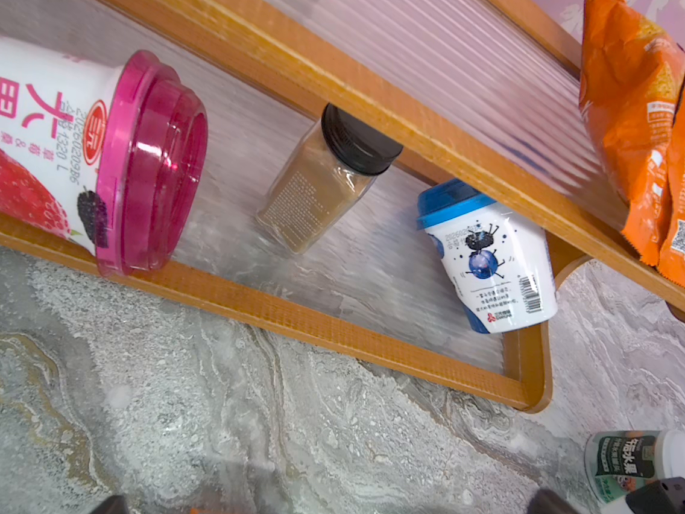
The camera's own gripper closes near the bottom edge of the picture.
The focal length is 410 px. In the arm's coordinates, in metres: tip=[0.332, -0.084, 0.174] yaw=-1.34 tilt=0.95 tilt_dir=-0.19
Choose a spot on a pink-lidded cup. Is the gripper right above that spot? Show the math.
Pink-lidded cup: pixel (26, 132)
Where the gripper would land: (187, 475)
Gap right in the image ≈ -0.094 m
Gap up in the image ≈ 0.122 m
Image right, in the arm's axes = (cos(yaw), sin(yaw)) = (cos(-1.34), sin(-1.34)) = (0.229, -0.973)
Image up, in the arm's axes = (-sin(yaw), cos(yaw)) = (0.973, 0.229)
Move = gap right × image right + gap up × image up = -0.094 × (0.229, -0.973) + 0.122 × (0.973, 0.229) = (0.097, 0.119) m
Target = tip + move = (0.332, -0.084) + (0.097, 0.119) = (0.429, 0.035) m
Length of the move = √(0.097² + 0.119²) = 0.154 m
Lined up (within 0.02 m)? 0.154 ≥ 0.02, so no
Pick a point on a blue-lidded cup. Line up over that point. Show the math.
Blue-lidded cup: pixel (491, 263)
Where the gripper would land: (187, 475)
Gap right in the image ≈ 0.184 m
Gap up in the image ≈ 0.131 m
Image right, in the arm's axes = (cos(yaw), sin(yaw)) = (cos(-1.34), sin(-1.34)) = (0.229, -0.973)
Image up, in the arm's axes = (-sin(yaw), cos(yaw)) = (0.973, 0.229)
Move = gap right × image right + gap up × image up = 0.184 × (0.229, -0.973) + 0.131 × (0.973, 0.229) = (0.170, -0.149) m
Target = tip + move = (0.332, -0.084) + (0.170, -0.149) = (0.502, -0.233) m
Length of the move = √(0.170² + (-0.149)²) = 0.226 m
Lined up to begin with (within 0.02 m)? 0.226 ≥ 0.02, so no
